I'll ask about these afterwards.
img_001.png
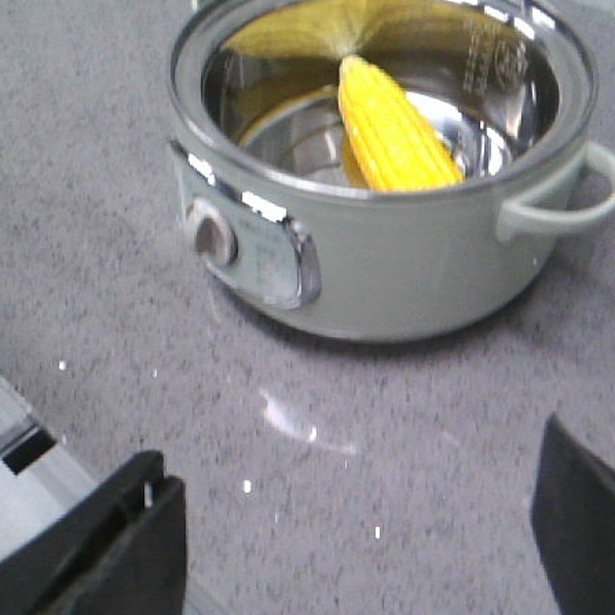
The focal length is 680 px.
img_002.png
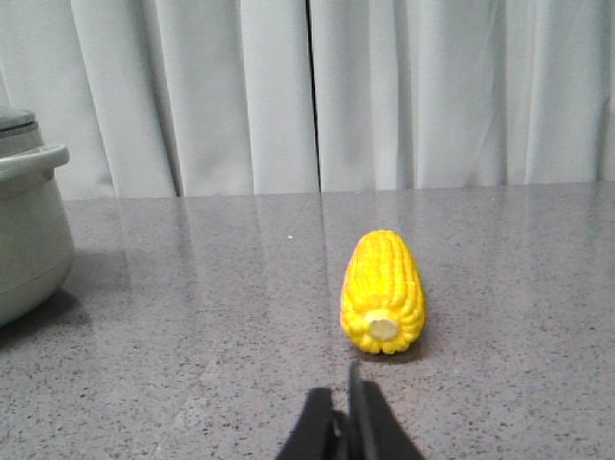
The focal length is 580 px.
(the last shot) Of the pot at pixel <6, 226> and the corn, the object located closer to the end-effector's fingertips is the corn.
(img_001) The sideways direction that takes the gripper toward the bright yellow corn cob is right.
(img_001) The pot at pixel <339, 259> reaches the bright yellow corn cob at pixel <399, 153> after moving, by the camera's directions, 3.5 cm to the right, 6.6 cm up and 5.6 cm forward.
